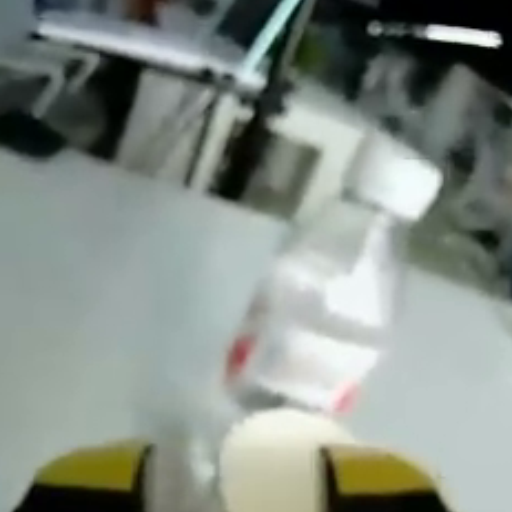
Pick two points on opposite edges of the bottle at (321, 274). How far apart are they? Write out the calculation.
Physical span ≈ 4.9 cm
Endpoints: (279, 253), (392, 309)
Span in the image = sqrt((392 - 279)^2 + (309 - 253)^2) = 126 px
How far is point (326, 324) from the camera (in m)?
0.163
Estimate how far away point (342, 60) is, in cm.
432.4
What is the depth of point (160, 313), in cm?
32.9
